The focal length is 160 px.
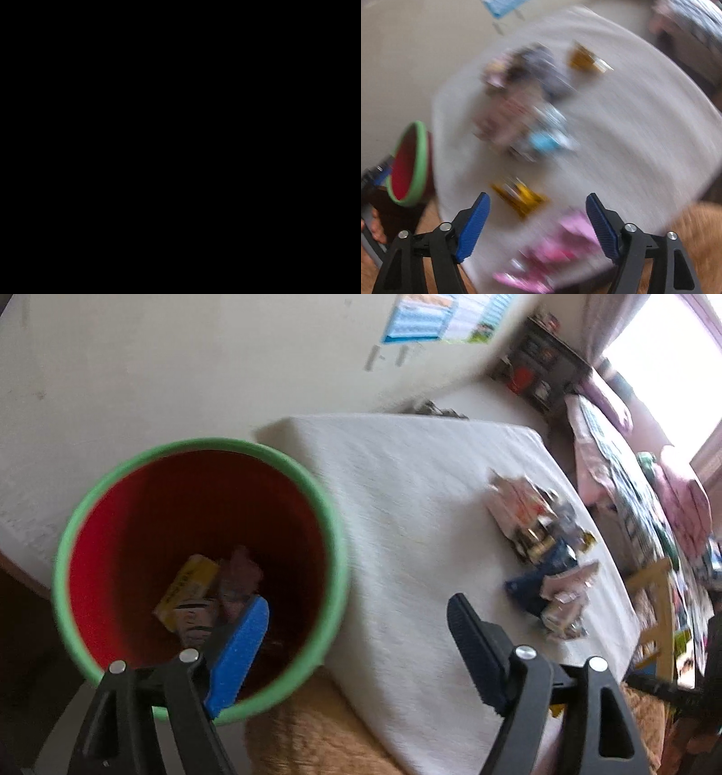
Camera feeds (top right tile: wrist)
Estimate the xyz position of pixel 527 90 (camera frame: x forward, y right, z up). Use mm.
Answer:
(185, -17, 69)

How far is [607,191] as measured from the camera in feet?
0.591

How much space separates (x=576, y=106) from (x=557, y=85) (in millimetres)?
43

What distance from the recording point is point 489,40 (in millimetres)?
661

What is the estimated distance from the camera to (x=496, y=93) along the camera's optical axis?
0.295 m

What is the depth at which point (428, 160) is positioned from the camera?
0.995 ft

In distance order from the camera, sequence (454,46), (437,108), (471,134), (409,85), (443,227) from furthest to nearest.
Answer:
(454,46) → (409,85) → (437,108) → (471,134) → (443,227)

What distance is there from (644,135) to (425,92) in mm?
777

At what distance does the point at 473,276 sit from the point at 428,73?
2.405 feet

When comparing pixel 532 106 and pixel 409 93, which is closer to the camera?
pixel 532 106

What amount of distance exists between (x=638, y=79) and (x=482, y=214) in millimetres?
285

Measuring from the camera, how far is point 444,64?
1.785ft

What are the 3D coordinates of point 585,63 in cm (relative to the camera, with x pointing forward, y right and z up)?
(23.8, 7.4, 14.3)

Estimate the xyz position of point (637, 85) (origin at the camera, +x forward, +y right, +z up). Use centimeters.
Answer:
(21.3, 15.8, 10.4)

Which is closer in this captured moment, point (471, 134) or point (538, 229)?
point (538, 229)

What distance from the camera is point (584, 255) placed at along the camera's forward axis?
0.159m

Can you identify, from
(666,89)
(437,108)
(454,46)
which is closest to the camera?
(666,89)

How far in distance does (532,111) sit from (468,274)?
0.286 m

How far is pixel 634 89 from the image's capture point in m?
0.212

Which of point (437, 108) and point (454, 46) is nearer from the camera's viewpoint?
point (437, 108)

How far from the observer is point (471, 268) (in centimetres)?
19.0

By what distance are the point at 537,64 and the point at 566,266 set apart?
0.283 meters

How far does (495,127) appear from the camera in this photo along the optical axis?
7.91 inches
